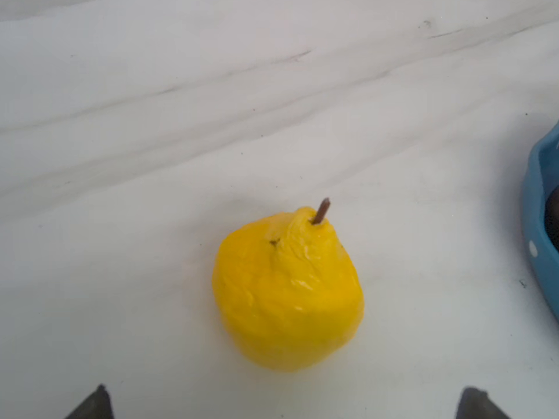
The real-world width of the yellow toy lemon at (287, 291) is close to 2 inches.
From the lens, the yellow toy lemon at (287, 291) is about 5 inches away.
